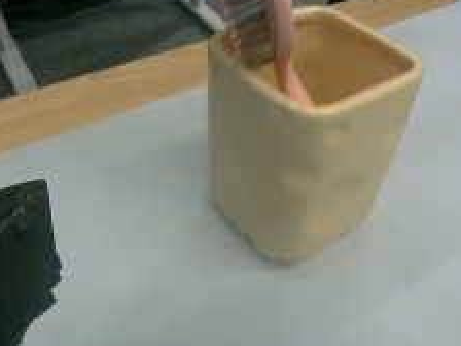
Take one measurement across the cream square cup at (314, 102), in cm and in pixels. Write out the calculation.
Physical span ≈ 13.4 cm
Opposite edges: (314, 7), (314, 252)
Apparent span = 252 − 7 = 245 px
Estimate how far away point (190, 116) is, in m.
0.35
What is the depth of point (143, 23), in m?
1.74
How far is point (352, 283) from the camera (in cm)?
25.1
